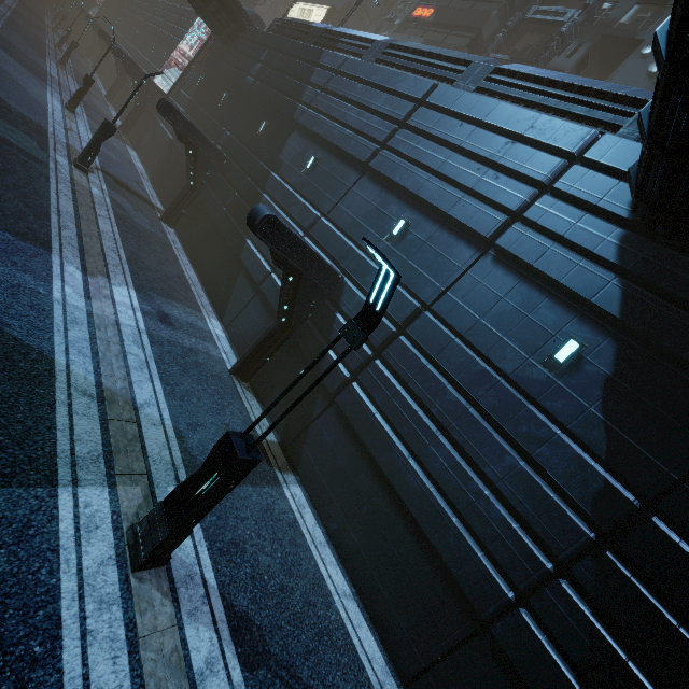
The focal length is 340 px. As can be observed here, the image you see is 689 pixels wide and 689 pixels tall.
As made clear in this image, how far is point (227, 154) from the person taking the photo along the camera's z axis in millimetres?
18938

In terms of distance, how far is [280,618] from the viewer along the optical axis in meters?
6.21

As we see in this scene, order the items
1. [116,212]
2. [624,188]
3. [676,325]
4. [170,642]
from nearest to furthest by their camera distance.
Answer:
[170,642] → [676,325] → [624,188] → [116,212]

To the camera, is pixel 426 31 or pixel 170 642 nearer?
pixel 170 642

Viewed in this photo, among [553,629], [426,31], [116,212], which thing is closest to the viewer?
[553,629]

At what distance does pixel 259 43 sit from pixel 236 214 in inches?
528

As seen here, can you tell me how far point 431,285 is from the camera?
9.71 m

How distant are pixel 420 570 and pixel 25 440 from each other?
7785mm

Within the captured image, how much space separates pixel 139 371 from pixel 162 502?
13.9 ft

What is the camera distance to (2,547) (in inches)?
165

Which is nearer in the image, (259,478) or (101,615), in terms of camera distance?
(101,615)

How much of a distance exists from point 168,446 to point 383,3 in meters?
58.6

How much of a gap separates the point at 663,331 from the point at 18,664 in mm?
10554

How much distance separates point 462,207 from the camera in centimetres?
976

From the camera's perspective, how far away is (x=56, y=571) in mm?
4398

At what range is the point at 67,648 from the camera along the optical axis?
3.95m

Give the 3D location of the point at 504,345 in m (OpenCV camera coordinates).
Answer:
(3.80, 0.01, 8.18)

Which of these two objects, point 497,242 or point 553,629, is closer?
point 553,629

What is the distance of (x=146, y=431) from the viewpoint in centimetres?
720

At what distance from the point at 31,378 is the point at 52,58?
41.5 meters

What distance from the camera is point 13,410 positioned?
5.49 meters

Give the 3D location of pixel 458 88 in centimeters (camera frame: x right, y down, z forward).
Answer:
(376, -845, 1139)

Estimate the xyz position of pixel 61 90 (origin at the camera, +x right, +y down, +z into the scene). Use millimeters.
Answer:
(-19854, -17812, 24203)
